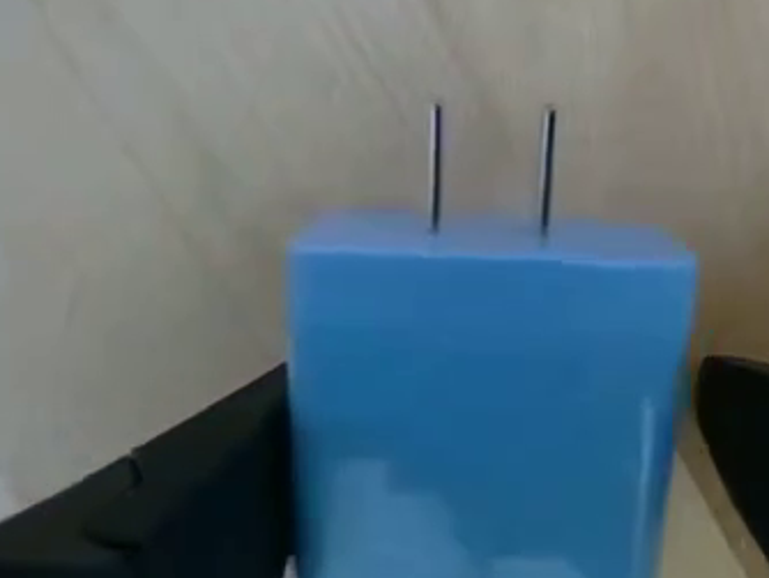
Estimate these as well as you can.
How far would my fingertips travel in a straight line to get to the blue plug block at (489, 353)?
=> 3 centimeters
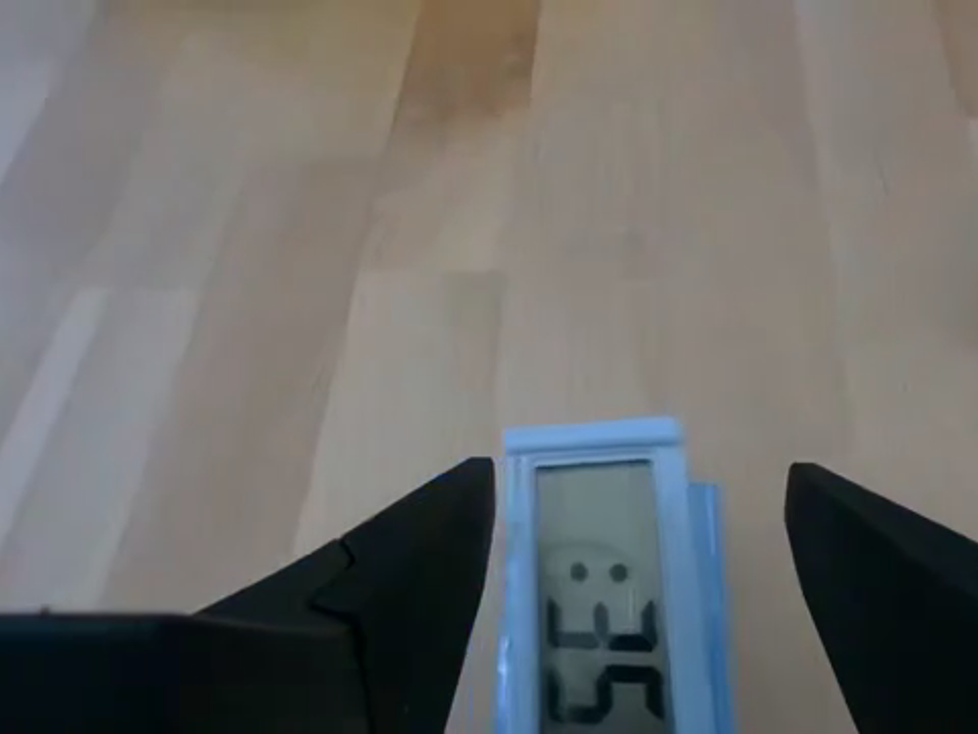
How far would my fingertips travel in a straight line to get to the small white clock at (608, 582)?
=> 2 centimeters
